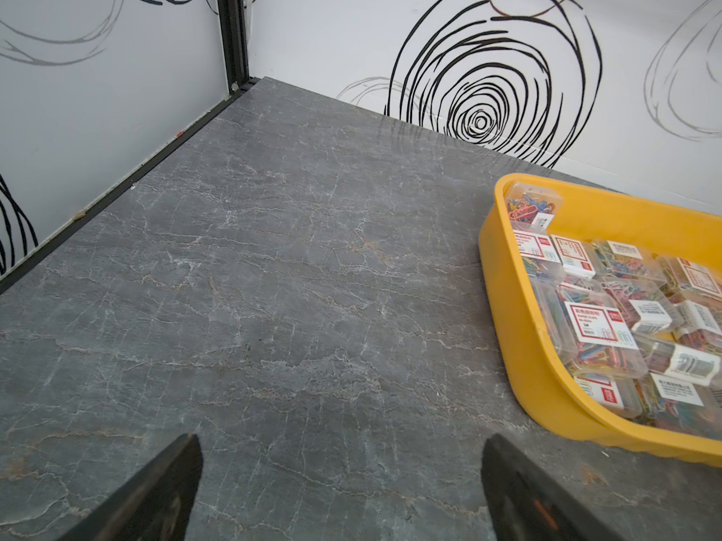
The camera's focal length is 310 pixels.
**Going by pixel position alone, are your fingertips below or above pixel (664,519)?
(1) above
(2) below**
(1) above

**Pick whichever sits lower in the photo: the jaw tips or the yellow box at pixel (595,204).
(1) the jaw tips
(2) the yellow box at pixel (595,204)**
(1) the jaw tips

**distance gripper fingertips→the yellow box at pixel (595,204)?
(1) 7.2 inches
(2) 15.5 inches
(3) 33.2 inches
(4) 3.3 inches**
(2) 15.5 inches

